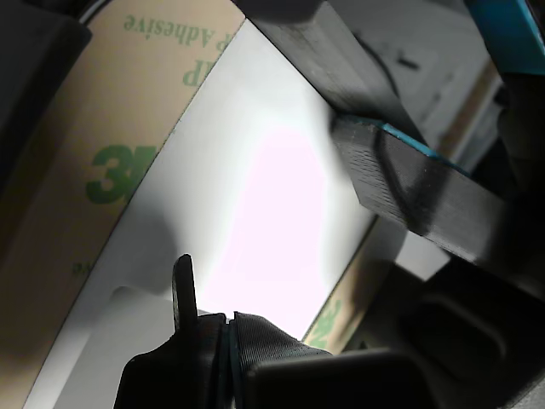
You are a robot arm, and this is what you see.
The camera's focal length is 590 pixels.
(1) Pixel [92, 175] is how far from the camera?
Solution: 10.5 cm
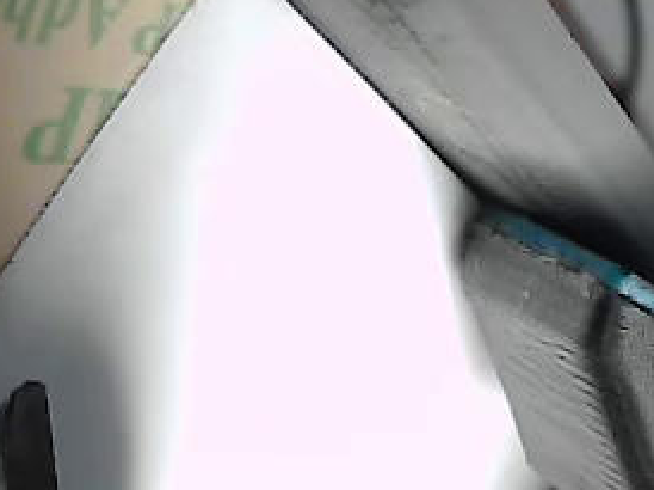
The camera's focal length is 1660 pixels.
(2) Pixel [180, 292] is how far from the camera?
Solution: 12.5 cm
